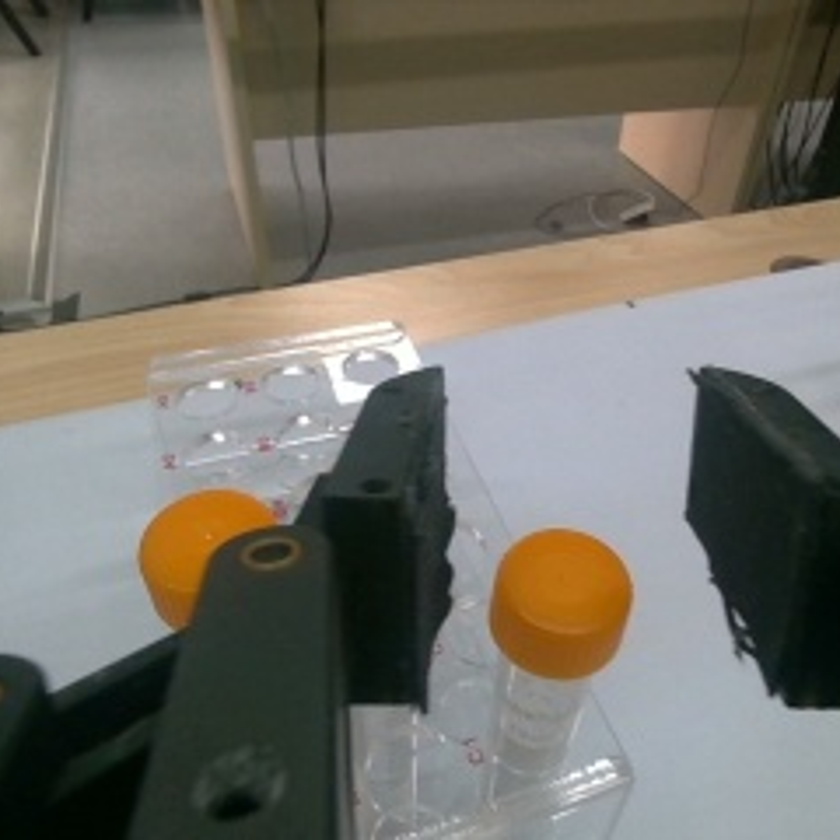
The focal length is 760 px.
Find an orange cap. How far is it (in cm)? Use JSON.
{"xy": [561, 586], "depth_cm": 11.2}
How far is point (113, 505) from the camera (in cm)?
27.4
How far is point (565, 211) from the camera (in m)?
2.001
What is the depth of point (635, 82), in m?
1.549
